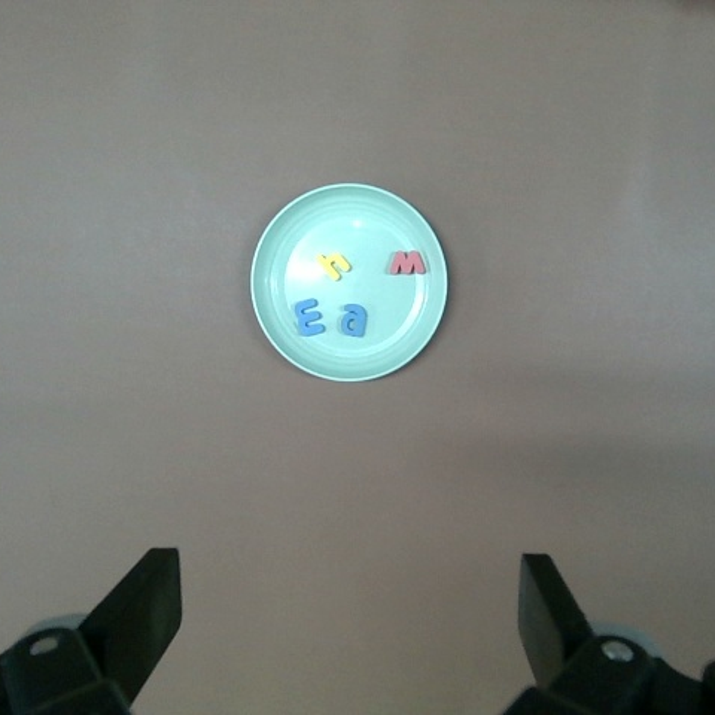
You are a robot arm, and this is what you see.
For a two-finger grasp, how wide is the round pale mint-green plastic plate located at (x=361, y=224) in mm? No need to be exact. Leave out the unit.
200
